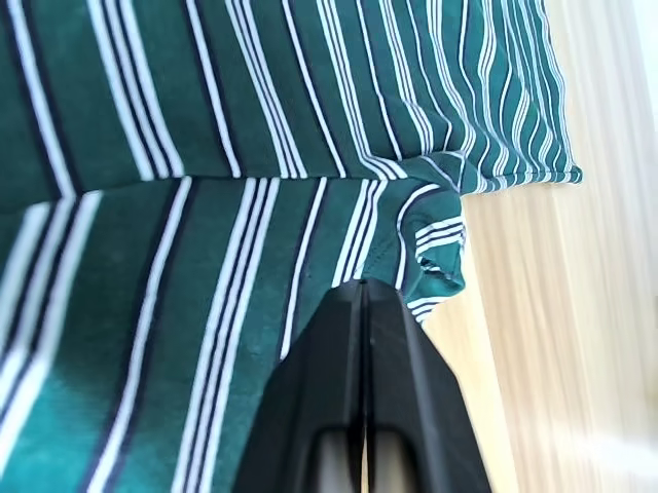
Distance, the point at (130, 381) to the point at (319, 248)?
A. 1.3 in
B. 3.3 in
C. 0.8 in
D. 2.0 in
B
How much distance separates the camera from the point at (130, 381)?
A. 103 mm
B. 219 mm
A
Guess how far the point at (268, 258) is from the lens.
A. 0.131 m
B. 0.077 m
A
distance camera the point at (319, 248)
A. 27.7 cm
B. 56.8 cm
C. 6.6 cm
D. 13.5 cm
D
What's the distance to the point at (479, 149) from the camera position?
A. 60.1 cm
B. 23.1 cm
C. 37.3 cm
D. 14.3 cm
B
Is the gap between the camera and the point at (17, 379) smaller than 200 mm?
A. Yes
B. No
A
